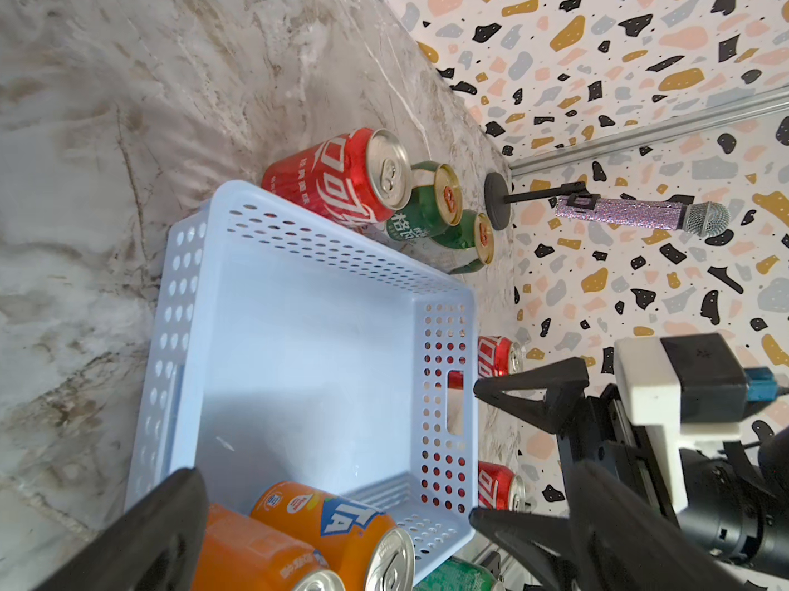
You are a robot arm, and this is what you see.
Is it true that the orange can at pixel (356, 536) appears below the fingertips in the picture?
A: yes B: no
A
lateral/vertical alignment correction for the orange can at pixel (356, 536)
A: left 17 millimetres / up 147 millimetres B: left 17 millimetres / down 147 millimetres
B
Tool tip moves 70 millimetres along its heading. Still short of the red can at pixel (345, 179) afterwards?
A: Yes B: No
A
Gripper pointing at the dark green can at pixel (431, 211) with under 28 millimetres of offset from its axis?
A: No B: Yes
A
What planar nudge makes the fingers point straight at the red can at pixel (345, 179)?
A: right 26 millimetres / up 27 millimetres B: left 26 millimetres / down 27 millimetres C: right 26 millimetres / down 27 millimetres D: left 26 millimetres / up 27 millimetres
D
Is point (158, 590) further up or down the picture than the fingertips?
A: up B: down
B
